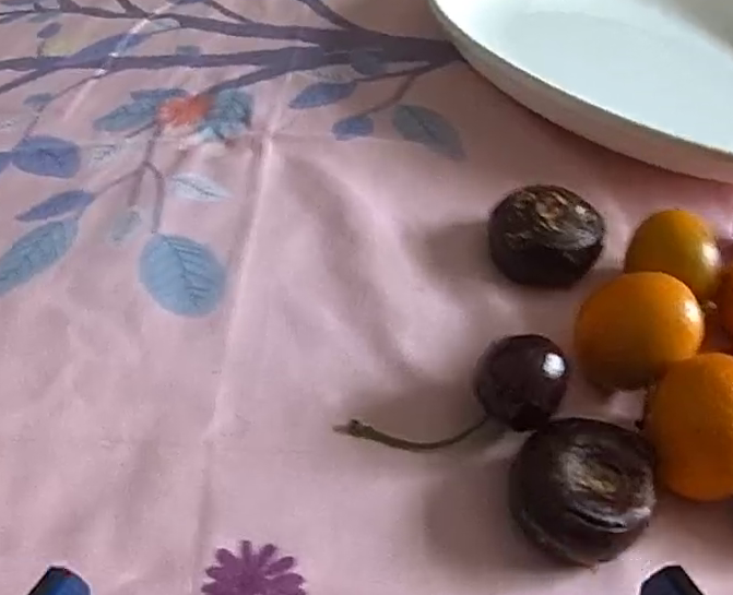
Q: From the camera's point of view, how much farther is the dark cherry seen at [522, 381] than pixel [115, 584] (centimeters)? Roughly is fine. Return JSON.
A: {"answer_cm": 2}
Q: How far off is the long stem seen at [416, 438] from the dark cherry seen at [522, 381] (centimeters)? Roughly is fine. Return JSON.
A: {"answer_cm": 3}
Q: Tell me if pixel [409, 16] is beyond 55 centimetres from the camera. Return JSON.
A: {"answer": false}
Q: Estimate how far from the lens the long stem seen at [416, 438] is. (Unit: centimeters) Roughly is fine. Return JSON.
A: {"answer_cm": 18}
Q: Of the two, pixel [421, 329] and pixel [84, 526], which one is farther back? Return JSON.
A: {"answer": "pixel [421, 329]"}
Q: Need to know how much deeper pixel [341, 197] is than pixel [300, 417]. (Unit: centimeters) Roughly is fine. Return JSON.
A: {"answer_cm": 7}
